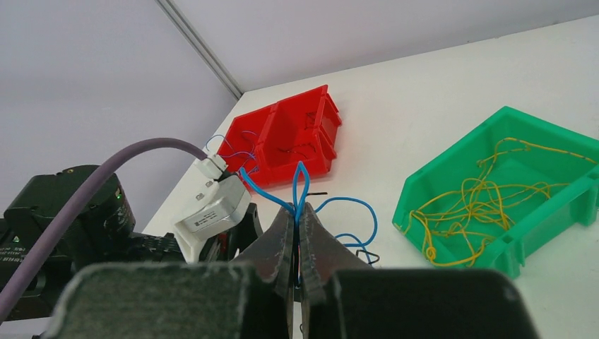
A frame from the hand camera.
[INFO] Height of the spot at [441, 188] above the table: 4.3 cm
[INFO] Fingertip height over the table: 25.7 cm
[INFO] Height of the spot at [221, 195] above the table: 23.8 cm
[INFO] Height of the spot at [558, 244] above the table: 0.0 cm
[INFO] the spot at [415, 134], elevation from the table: 0.0 cm
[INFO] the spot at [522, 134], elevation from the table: 5.9 cm
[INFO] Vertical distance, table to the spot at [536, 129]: 7.3 cm
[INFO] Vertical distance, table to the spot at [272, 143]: 6.1 cm
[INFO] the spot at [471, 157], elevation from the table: 5.5 cm
